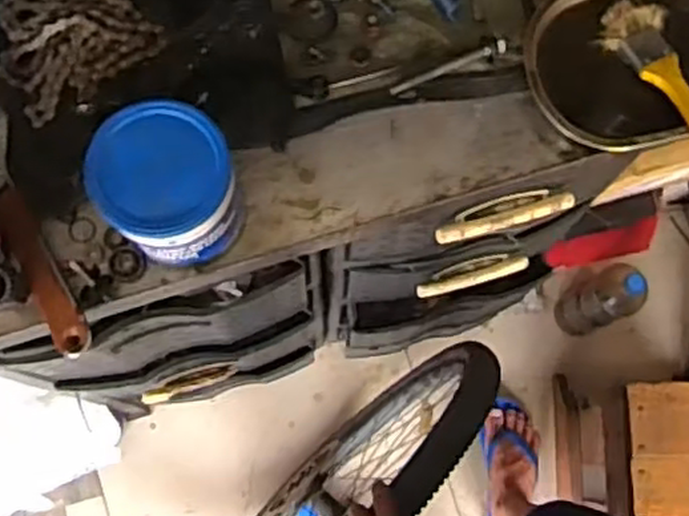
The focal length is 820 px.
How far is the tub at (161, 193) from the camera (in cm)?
63.6
